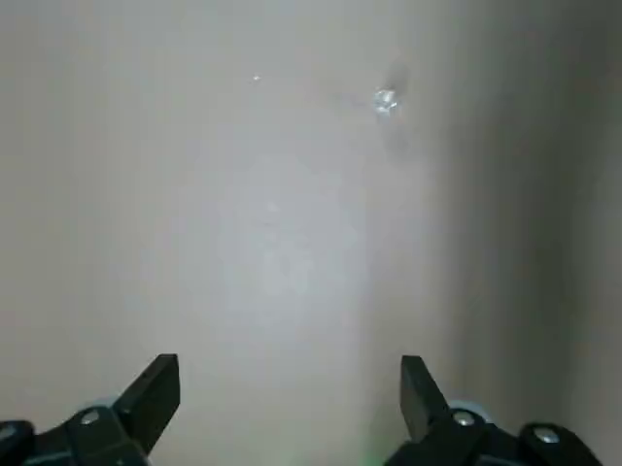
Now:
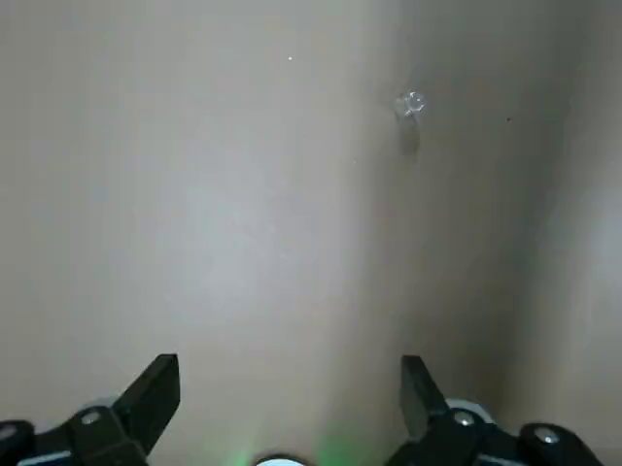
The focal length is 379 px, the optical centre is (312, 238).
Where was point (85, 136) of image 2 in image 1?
[93, 190]
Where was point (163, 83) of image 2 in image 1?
[152, 126]
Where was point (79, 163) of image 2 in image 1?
[93, 215]
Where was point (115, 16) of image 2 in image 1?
[100, 73]
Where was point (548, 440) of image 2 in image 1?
on the gripper
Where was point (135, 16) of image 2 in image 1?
[117, 70]
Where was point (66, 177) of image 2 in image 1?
[85, 230]
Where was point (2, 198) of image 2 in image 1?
[37, 257]
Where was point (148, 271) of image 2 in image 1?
[169, 308]
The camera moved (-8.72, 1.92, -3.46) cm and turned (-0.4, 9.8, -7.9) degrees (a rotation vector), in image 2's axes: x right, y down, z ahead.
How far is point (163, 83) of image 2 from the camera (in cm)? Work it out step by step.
Same point in image 1: (152, 126)
Lens distortion: small
Corrected for the turn = (152, 126) rotated by (0.4, -9.8, 7.9) degrees = (88, 85)
Disparity in x = 88 - 163 = -75 px
Pixels from centre = 88 - 312 = -224 px
Depth = (focal length × move right - pixels from centre × move ahead) / disparity = (379 × (-8.72) - (-224) × (-3.46)) / (-75) = (-3304.88 - 775.04) / (-75) = -4079.92 / (-75) = 54.4 cm
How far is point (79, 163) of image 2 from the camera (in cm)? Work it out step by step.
Same point in image 1: (93, 215)
Lens distortion: small
Corrected for the turn = (93, 215) rotated by (0.4, -9.8, 7.9) degrees = (2, 171)
Disparity in x = 2 - 79 = -77 px
Pixels from centre = 2 - 312 = -310 px
Depth = (focal length × move right - pixels from centre × move ahead) / disparity = (379 × (-8.72) - (-310) × (-3.46)) / (-77) = (-3304.88 - 1072.6) / (-77) = -4377.48 / (-77) = 56.9 cm
